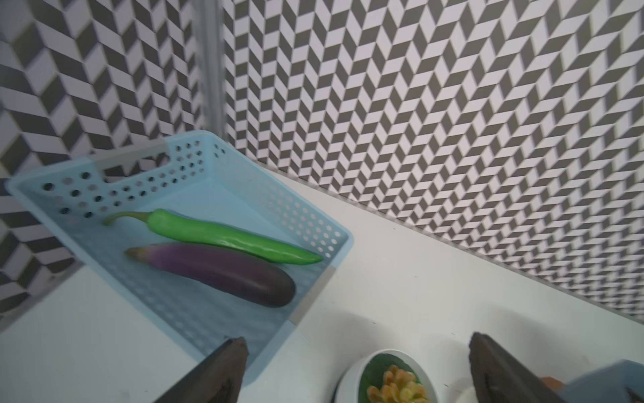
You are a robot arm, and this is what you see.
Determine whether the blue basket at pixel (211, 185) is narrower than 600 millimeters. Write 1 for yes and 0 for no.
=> 1
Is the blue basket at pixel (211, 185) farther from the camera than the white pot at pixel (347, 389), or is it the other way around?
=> the blue basket
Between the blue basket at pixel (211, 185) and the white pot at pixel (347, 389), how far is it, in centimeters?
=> approximately 37.0 centimeters
